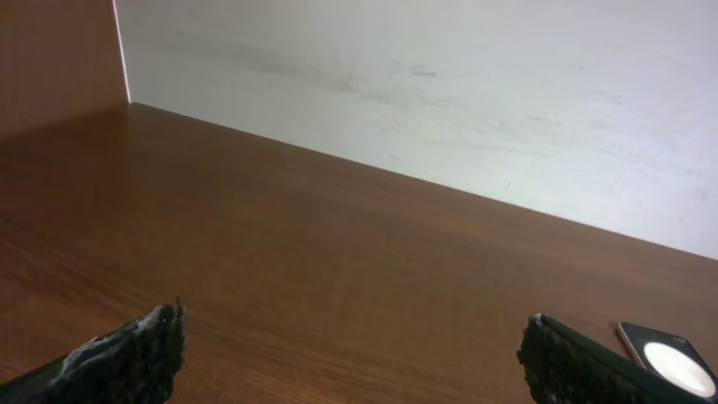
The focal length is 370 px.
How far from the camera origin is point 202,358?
27.0 centimetres

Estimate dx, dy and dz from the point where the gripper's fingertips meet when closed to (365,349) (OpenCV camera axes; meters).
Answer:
(0.006, 0.089, 0.209)

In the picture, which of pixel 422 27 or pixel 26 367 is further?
pixel 422 27

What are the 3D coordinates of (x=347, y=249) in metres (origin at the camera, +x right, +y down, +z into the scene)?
(-0.014, 0.054, 0.419)

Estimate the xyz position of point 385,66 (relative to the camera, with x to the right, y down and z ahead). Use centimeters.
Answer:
(3.9, -20.8, 55.8)

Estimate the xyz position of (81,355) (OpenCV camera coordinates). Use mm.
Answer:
(-52, 29, 68)

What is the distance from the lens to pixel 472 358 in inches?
12.50

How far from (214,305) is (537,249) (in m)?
0.415

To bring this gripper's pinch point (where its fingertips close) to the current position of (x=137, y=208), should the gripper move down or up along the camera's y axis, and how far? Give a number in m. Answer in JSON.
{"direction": "up", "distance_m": 0.027}

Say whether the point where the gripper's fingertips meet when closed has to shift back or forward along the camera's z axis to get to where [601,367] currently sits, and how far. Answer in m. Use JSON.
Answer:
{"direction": "back", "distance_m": 0.026}

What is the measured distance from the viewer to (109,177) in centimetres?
45.4

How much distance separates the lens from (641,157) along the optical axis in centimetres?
53.6

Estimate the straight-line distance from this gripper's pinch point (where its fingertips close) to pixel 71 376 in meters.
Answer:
0.059

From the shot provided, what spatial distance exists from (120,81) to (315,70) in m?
0.370

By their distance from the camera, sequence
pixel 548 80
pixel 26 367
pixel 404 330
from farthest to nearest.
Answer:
pixel 548 80
pixel 404 330
pixel 26 367

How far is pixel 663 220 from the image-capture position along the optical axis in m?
0.569

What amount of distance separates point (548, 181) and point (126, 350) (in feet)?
2.034

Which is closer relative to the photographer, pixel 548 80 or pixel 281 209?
pixel 281 209

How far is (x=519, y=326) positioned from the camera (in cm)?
36.4

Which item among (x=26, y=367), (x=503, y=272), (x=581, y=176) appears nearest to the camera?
(x=26, y=367)

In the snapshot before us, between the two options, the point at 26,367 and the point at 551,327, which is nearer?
the point at 551,327

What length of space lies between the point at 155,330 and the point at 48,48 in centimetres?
64.8

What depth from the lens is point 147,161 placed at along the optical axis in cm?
50.8

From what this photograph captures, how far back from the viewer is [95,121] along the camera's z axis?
58.3 cm

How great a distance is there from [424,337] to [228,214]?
0.262 m

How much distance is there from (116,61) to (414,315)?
66.5 centimetres

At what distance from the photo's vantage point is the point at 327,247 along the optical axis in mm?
416
